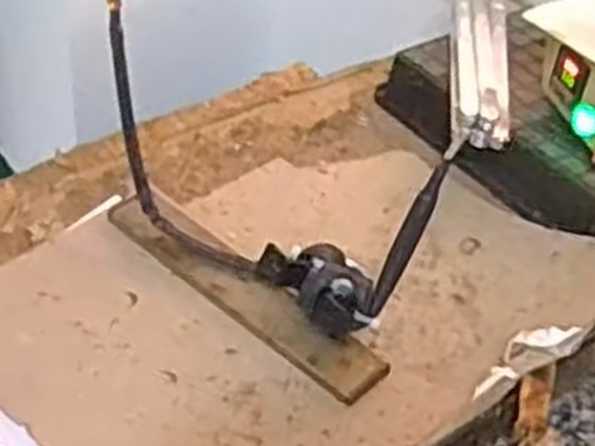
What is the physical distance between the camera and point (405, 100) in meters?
1.09

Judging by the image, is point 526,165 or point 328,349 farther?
point 526,165

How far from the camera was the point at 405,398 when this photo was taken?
768 mm

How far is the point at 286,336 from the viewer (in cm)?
81.0

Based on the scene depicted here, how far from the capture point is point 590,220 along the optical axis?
3.006ft

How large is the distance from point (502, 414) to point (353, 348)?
0.457 feet

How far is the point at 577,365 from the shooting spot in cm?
78.5

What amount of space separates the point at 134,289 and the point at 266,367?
0.477 feet

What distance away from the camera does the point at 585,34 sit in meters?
0.92

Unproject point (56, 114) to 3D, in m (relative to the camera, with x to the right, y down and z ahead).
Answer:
(-0.431, -0.194, 1.706)

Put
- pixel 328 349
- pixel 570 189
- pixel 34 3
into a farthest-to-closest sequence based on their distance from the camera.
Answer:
1. pixel 34 3
2. pixel 570 189
3. pixel 328 349

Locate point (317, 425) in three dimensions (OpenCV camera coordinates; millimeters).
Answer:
(15, 159, 752)

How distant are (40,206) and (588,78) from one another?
1.772ft

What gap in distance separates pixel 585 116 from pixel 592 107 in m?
0.01

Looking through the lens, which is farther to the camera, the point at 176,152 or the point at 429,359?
the point at 176,152

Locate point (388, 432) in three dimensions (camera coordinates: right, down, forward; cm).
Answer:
(7.1, 16.3, 74.5)

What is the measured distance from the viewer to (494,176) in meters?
0.97

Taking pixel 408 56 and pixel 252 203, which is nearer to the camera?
pixel 252 203

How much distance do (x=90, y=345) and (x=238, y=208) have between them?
0.715ft

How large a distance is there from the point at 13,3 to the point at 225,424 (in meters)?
1.17

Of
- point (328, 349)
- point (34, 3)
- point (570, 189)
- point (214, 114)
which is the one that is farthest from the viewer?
point (34, 3)

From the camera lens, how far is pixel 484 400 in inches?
28.59

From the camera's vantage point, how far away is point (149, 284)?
0.86 meters
